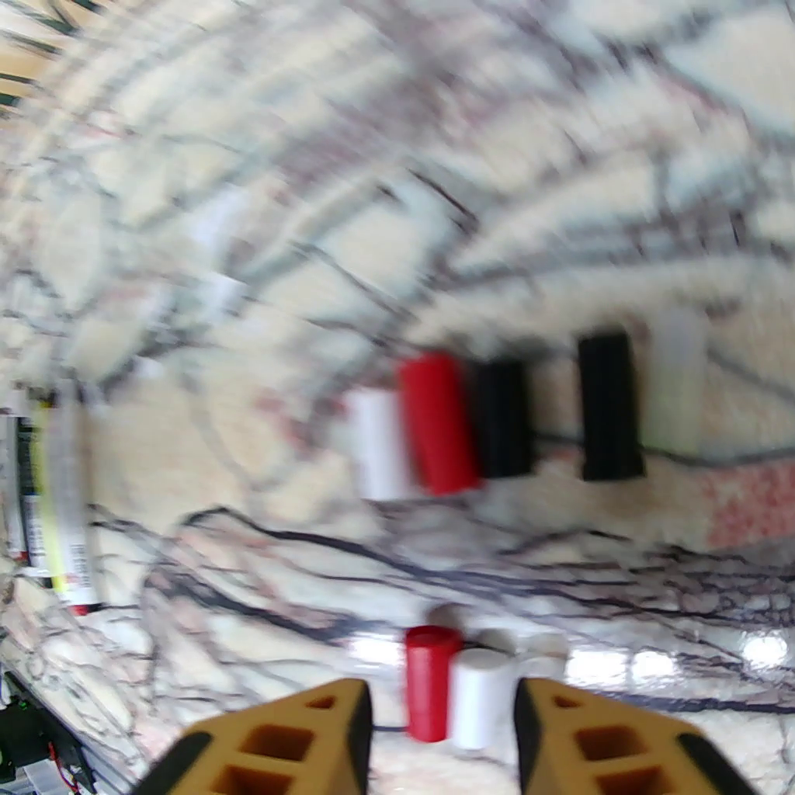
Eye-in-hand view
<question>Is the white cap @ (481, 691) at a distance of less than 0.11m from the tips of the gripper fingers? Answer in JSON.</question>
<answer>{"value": true}</answer>
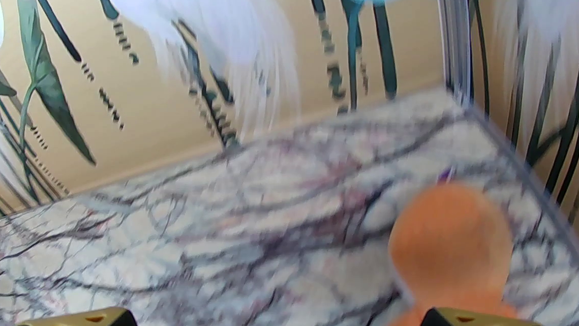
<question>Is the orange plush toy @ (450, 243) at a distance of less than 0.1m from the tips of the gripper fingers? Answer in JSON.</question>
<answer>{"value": false}</answer>
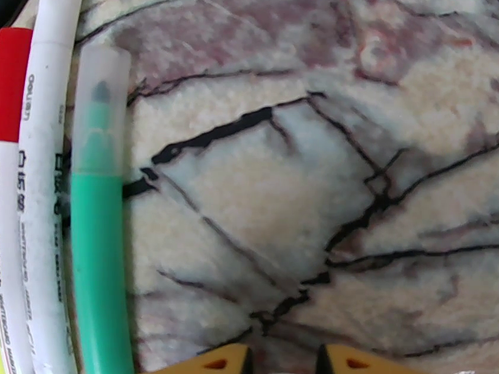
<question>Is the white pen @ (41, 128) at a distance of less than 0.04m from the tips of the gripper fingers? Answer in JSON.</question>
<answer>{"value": false}</answer>
